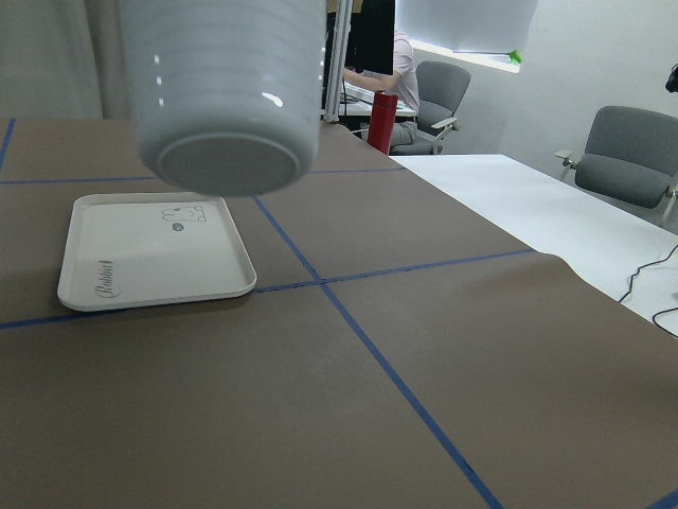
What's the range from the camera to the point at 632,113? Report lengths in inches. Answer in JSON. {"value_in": 92.4}
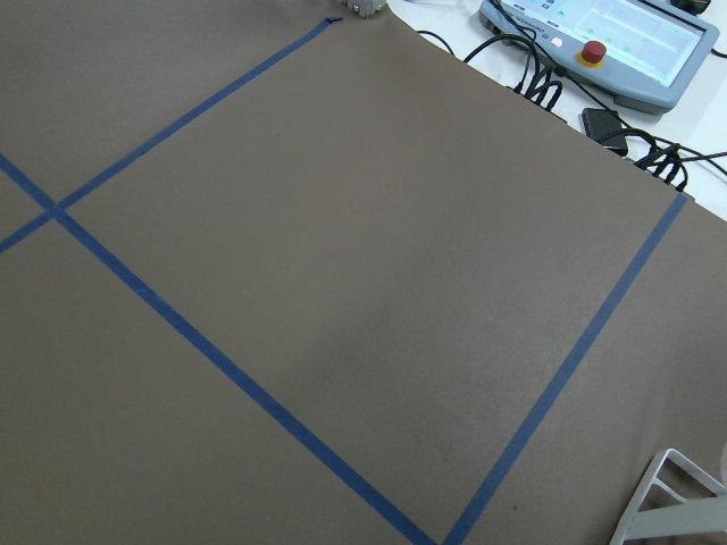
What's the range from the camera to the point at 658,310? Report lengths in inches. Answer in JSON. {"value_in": 17.2}
